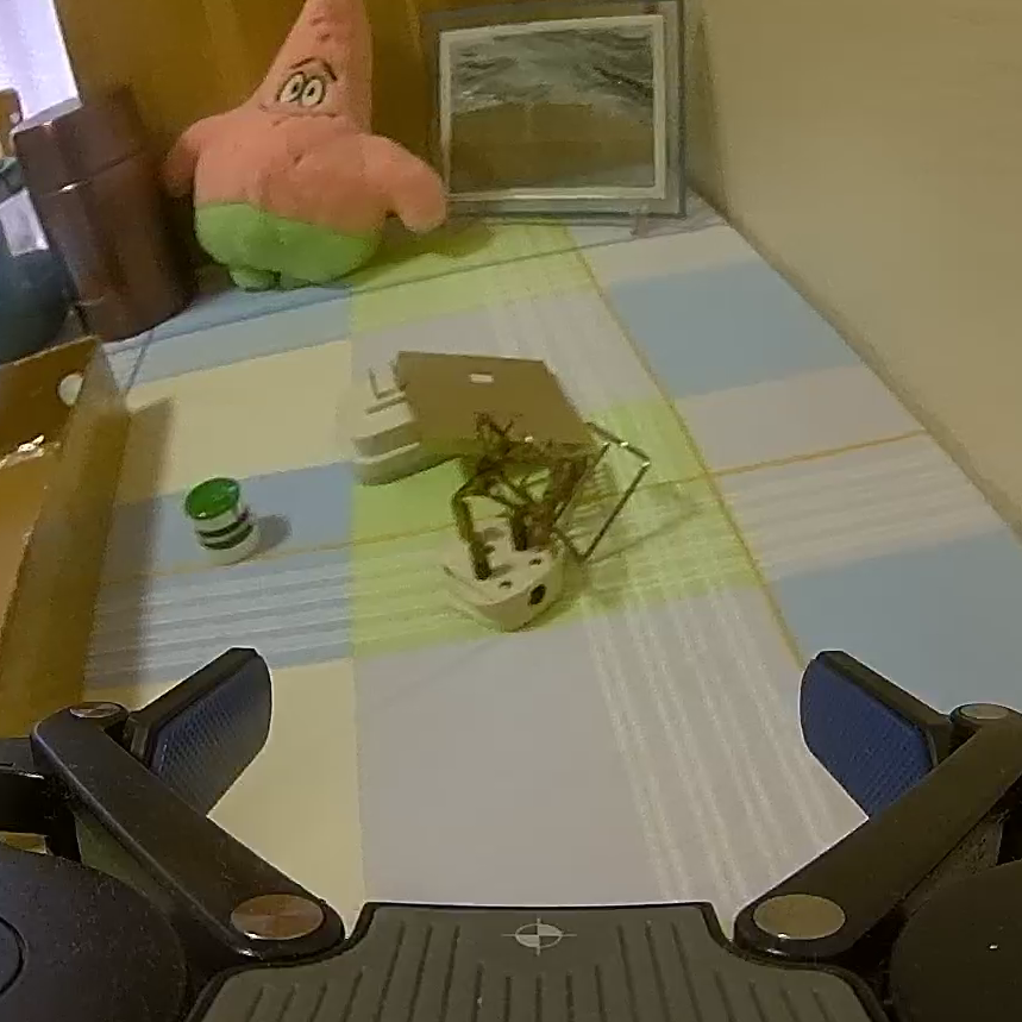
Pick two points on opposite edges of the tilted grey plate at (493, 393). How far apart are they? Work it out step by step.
Physical span ≈ 8.9 cm
Edge pixels: (411, 404), (574, 404)
Apparent span = 574 - 411 = 163 px
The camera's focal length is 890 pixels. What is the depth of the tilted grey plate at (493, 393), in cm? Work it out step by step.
Depth = focal length * physical span / apparent span = 890 * 8.9 / 163 = 48.6 cm
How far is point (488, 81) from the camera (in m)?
0.68
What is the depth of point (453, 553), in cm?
38.0
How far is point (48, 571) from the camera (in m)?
0.37
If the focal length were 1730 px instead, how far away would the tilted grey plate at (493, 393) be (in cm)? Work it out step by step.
Depth = focal length * physical span / apparent span = 1730 * 8.9 / 163 = 94.5 cm
